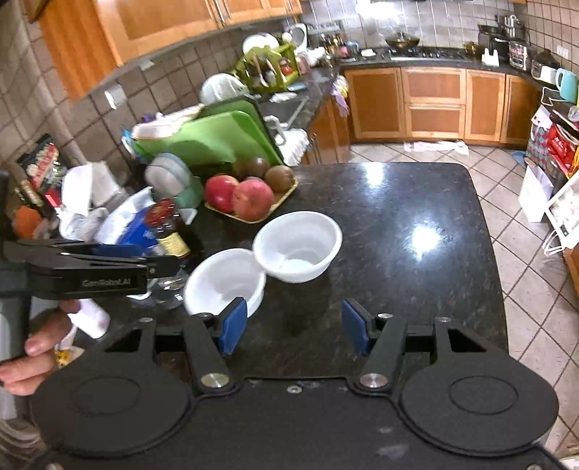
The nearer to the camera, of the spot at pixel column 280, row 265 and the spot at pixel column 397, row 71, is the spot at pixel column 280, row 265.
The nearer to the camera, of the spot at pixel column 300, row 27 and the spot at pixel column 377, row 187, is the spot at pixel column 377, row 187.
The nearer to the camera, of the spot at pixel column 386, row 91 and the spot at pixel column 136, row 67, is the spot at pixel column 136, row 67.
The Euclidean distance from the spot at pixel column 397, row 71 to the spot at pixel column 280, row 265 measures 2.19 m.
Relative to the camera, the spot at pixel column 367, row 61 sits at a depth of 1.88 m.
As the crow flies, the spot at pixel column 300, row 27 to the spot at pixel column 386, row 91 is 1.00 m.
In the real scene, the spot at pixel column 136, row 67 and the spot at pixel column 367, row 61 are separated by 1.82 m, point to point.
